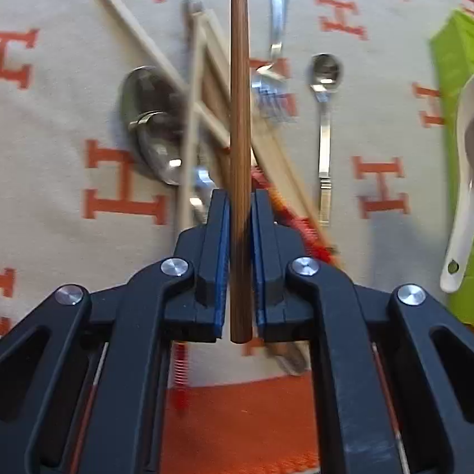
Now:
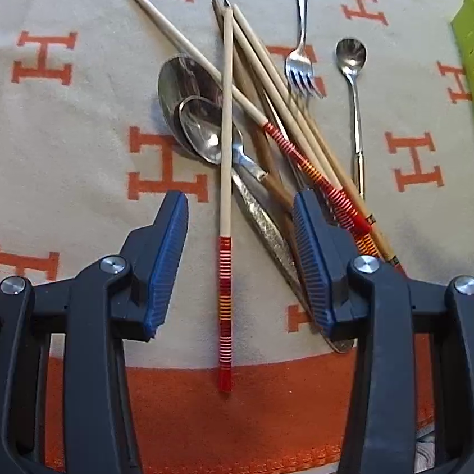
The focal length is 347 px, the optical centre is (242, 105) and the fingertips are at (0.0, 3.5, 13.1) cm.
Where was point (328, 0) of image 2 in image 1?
[306, 10]
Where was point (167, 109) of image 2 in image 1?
[128, 123]
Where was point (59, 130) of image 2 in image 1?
[15, 138]
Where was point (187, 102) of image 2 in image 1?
[149, 117]
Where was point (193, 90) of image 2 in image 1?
[157, 105]
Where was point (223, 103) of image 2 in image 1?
[187, 120]
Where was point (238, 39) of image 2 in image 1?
[209, 47]
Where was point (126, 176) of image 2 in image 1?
[82, 192]
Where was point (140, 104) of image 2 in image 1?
[100, 115]
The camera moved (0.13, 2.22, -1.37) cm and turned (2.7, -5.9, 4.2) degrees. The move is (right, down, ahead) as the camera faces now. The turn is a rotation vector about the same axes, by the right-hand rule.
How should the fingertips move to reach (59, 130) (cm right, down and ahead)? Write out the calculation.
Match in image 1: (15, 138)
Lens distortion: too large to triangulate
Depth ≈ 20.3 cm
Right of the camera ≈ -11.8 cm
Down from the camera ≈ 1.6 cm
From the fingertips = (right, down, depth) - fingertips = (-11.8, 1.6, 20.3) - (0.0, 3.5, 13.1) = (-11.8, -1.9, 7.2) cm
Between the fingers? no
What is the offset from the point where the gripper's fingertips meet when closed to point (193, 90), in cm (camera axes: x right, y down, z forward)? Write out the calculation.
Match in image 1: (157, 105)
Lens distortion: small
With the camera's turn undone = (157, 105) rotated by (-2.7, 5.9, -4.2) degrees = (195, 126)
Parallax in y = 126 - 90 = 36 px
Pixels from centre = 126 - 105 = 21 px
Depth = (focal length × move down - pixels from centre × move ahead) / parallax = (347 × 2.22 - 21 × (-1.37)) / 36 = (770.34 - (-28.77)) / 36 = 799.11 / 36 = 22.2 cm
Right of the camera = (x - centre x) × depth / focal length = (193 - 242) × 22.2 / 347 = -3.1 cm
Down from the camera = (y - centre y) × depth / focal length = (90 - 105) × 22.2 / 347 = -1.0 cm
From the fingertips = (right, down, depth) - fingertips = (-3.1, -1.0, 22.2) - (0.0, 3.5, 13.1) = (-3.1, -4.5, 9.1) cm
Between the fingers? no
